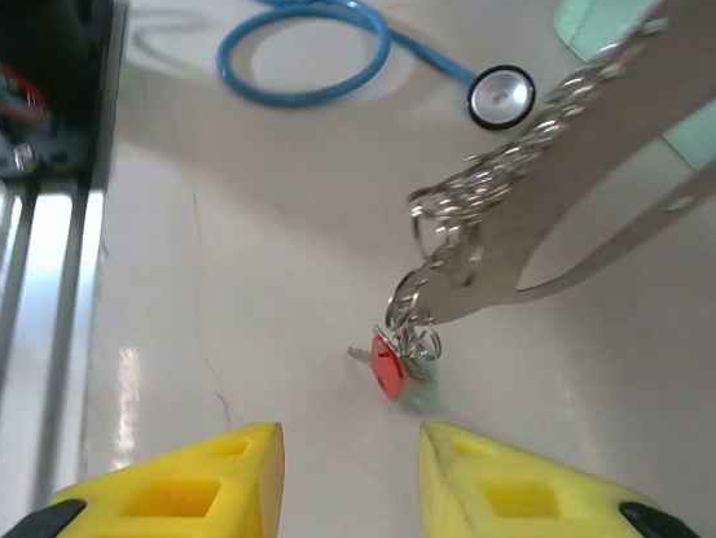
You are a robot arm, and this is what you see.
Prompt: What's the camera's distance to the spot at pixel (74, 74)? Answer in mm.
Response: About 324 mm from the camera.

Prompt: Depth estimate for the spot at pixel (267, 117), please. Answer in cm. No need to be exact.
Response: The depth is 35 cm.

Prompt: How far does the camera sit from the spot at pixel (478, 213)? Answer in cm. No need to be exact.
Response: I'd estimate 13 cm.

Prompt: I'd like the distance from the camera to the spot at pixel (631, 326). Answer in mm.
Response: 282 mm.

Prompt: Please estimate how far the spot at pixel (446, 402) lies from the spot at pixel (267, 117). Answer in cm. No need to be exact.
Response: That's roughly 22 cm.

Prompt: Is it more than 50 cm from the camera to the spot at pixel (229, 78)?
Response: no

